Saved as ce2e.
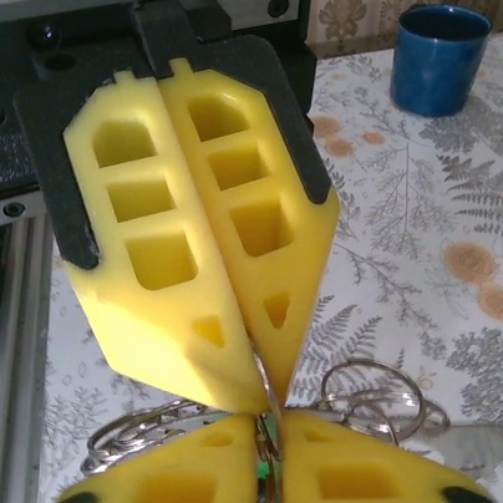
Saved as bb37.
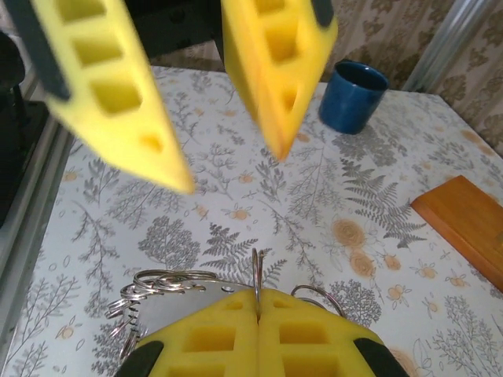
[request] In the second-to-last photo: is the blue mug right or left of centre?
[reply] right
